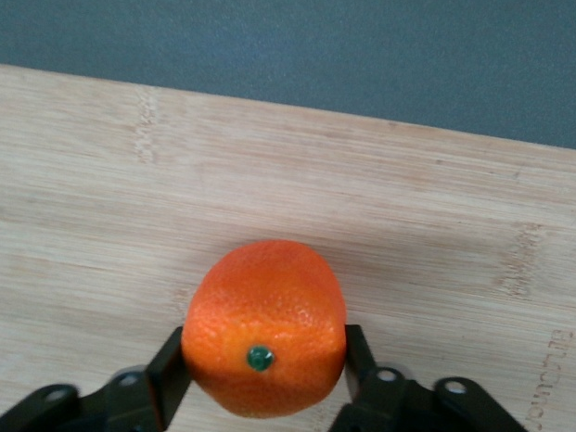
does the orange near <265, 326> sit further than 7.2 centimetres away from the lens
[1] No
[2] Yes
[2] Yes
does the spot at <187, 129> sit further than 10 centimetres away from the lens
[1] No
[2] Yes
[2] Yes
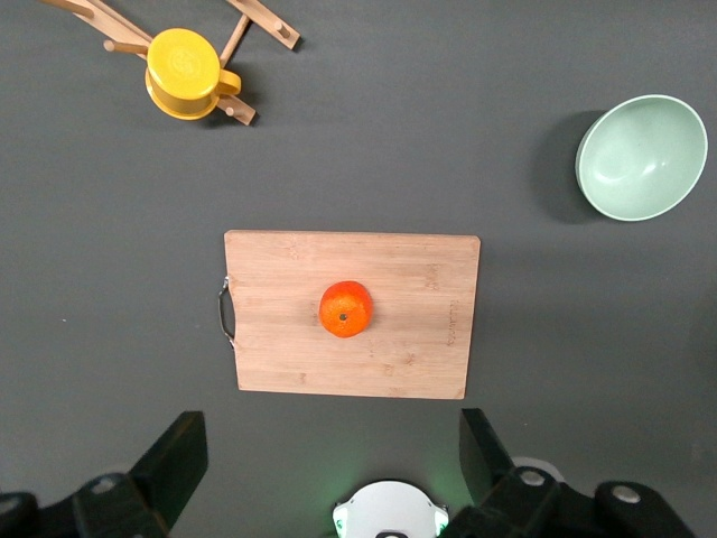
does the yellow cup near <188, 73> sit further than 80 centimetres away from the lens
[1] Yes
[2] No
[2] No
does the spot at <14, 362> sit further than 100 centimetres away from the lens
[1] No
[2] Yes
[1] No
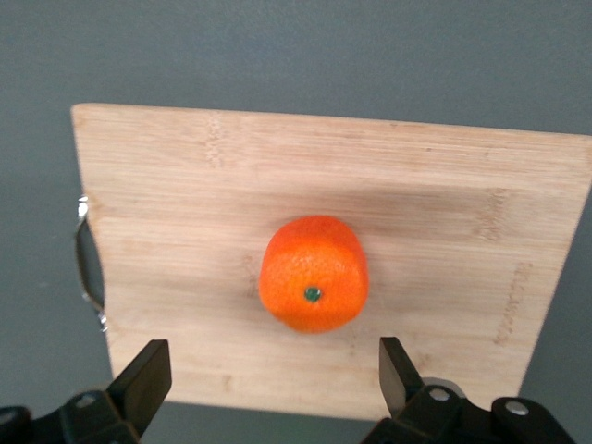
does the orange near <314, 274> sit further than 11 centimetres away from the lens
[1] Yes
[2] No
[1] Yes
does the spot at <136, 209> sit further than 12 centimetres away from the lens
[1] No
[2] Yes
[2] Yes
